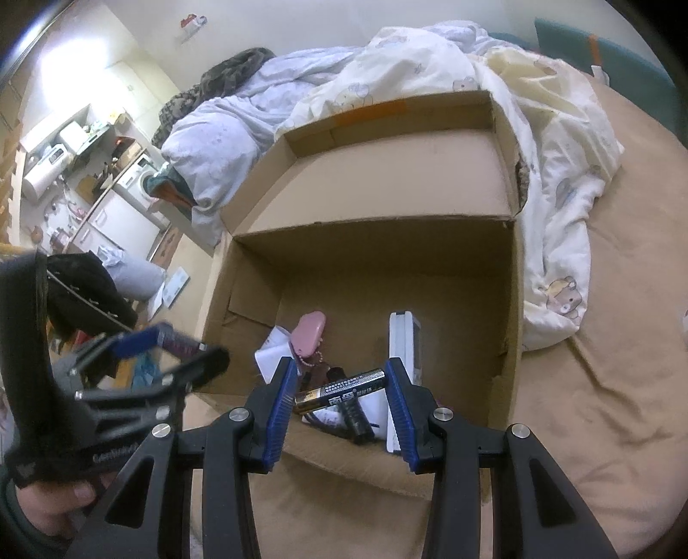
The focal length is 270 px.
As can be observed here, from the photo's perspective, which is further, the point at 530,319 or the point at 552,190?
the point at 552,190

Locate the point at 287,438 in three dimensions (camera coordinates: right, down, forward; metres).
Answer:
(-0.045, 0.114, 0.191)

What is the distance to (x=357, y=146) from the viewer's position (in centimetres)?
29.7

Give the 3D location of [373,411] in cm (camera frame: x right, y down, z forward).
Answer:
(2.9, 10.5, 22.9)

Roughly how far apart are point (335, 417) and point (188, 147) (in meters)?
0.57

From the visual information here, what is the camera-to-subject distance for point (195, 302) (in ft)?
4.32

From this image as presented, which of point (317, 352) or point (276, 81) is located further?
point (276, 81)

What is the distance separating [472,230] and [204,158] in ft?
1.72

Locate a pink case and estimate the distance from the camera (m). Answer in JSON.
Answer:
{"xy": [308, 333], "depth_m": 0.292}

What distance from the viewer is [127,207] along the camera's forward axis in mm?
1882

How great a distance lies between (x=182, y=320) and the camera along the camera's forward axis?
1.29 m

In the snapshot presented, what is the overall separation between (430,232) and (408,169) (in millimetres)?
75

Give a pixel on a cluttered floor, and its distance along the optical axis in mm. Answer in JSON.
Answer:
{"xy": [167, 248], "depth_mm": 2004}

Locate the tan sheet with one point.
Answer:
(602, 387)

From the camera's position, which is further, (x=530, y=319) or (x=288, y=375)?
(x=530, y=319)

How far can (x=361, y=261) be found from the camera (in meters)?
0.27

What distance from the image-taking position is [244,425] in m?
0.07

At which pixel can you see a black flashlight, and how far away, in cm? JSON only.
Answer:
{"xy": [355, 415], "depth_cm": 21.7}

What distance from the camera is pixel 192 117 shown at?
45.1 cm

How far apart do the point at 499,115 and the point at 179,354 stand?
0.34 m

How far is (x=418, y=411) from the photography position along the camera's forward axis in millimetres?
81

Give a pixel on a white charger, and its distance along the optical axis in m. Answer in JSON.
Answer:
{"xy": [273, 353], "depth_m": 0.278}

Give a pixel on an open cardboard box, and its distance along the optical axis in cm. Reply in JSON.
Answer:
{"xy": [387, 194], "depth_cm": 20.3}
